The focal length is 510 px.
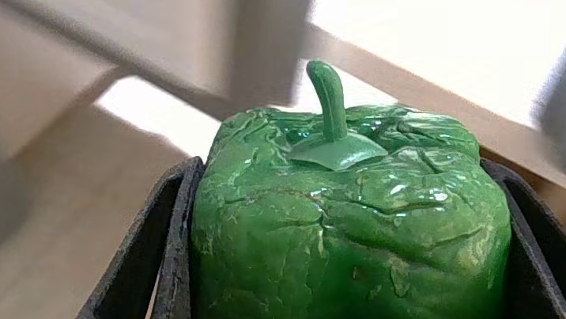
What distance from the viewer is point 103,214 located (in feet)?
3.958

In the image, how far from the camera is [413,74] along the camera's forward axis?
406mm

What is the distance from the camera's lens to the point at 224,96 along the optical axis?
1.186 feet

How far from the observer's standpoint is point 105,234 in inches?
46.52

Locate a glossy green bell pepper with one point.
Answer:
[345, 254]

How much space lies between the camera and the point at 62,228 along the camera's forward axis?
1.176 meters

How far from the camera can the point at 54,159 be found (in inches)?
49.46

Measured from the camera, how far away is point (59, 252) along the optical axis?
3.770 feet
